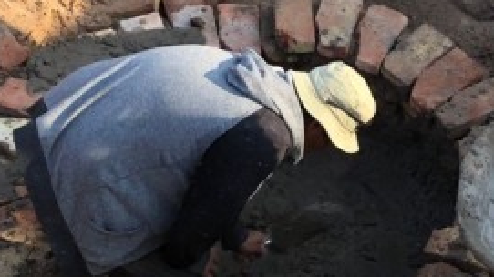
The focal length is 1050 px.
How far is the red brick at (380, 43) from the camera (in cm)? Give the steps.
Endpoints: (393, 9), (356, 68)
Physical size ≈ 28.2 cm
Size in pixels = √((393 - 356)² + (68 - 9)²) = 70 px
Depth = focal length · physical size / size in pixels = 1050 · 28.2 / 70 = 423.0 cm
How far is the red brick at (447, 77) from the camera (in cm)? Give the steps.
Endpoints: (409, 109), (478, 62)
Physical size ≈ 32.8 cm
Size in pixels = √((478 - 409)² + (109 - 62)²) = 83 px
Depth = focal length · physical size / size in pixels = 1050 · 32.8 / 83 = 414.9 cm
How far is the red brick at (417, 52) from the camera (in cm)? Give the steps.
Endpoints: (386, 80), (438, 30)
Physical size ≈ 28.7 cm
Size in pixels = √((438 - 386)² + (80 - 30)²) = 72 px
Depth = focal length · physical size / size in pixels = 1050 · 28.7 / 72 = 418.5 cm
